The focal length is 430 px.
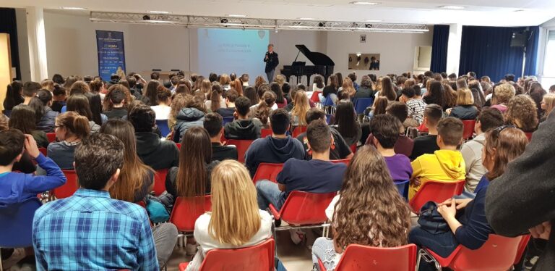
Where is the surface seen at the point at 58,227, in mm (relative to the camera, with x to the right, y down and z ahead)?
(-903, 377, 1760)

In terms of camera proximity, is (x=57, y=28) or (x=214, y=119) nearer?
(x=214, y=119)

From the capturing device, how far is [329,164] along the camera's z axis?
315 centimetres

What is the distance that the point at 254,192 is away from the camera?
228cm

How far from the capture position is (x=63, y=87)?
273 inches

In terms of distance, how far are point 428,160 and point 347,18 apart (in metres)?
10.8

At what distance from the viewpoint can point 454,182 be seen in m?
3.42

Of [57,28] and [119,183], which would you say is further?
[57,28]

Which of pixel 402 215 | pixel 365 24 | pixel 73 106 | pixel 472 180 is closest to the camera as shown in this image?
pixel 402 215

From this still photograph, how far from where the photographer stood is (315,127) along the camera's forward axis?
338 centimetres

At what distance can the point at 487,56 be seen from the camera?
17.0 metres

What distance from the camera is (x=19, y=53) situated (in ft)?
39.7

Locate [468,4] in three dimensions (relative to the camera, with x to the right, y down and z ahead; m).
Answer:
(4.56, -3.11, 10.19)

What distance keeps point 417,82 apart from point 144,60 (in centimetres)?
963

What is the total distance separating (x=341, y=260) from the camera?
2.17 metres

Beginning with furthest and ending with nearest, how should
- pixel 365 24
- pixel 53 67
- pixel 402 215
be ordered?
pixel 365 24
pixel 53 67
pixel 402 215

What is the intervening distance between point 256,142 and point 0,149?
2012 mm

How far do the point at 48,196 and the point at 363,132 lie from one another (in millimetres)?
3912

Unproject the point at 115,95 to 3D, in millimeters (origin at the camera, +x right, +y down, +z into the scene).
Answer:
(-2253, -557, 5934)

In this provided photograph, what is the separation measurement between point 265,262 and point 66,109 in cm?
441

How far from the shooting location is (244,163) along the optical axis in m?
4.17

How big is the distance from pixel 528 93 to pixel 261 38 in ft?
34.6

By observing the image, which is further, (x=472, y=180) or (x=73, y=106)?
(x=73, y=106)
